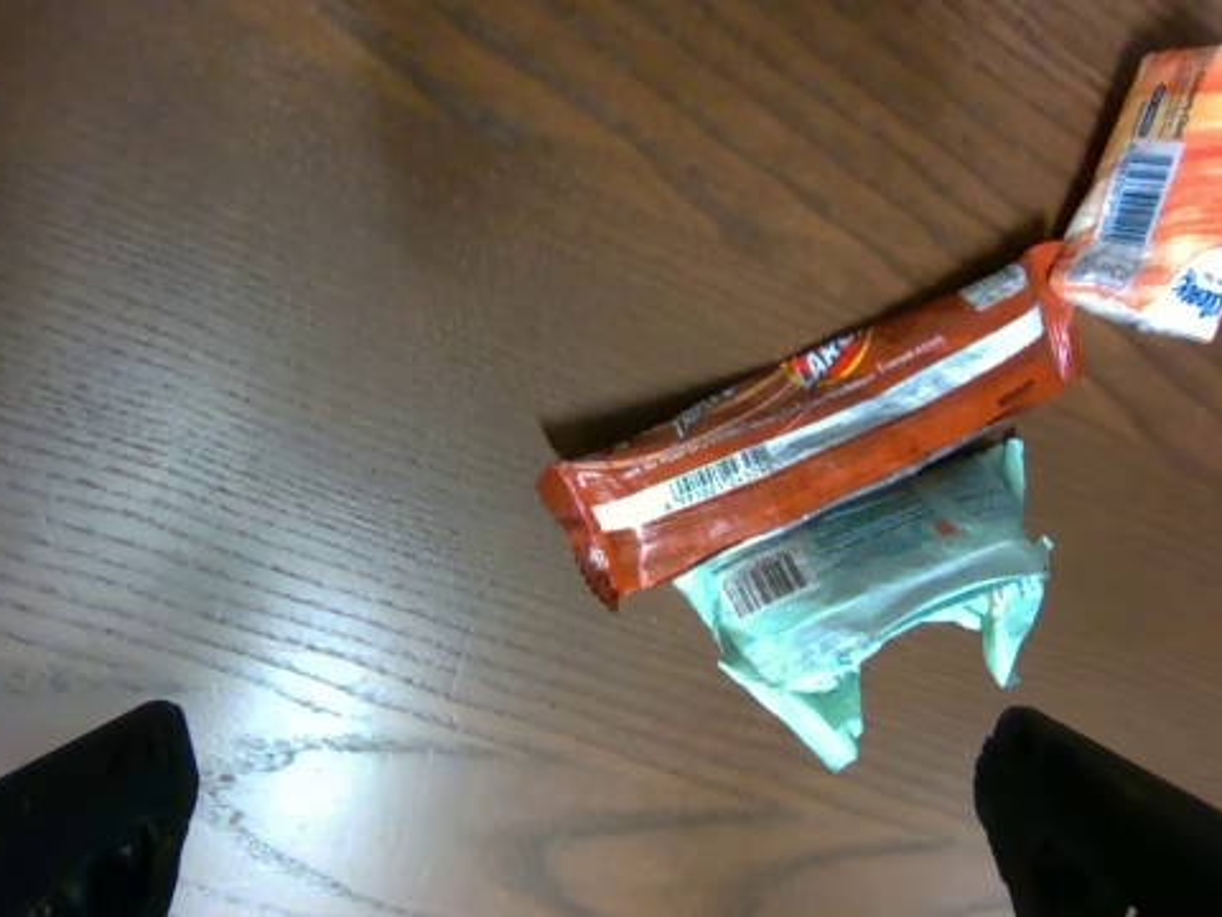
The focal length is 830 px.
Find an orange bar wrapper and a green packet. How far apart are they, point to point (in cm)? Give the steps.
Orange bar wrapper: at (1167, 227), depth ≈ 23.1 cm
Green packet: at (917, 556), depth ≈ 24.4 cm
Offset across the image ≈ 11.5 cm
Depth offset = 24.4 - 23.1 = 1.3 cm
Total distance = √(offset across the image² + depth offset²) = √(11.5² + 1.3²) = 11.6 cm
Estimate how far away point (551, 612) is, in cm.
26.8
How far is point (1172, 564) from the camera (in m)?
0.321
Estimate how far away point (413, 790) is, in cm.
27.8
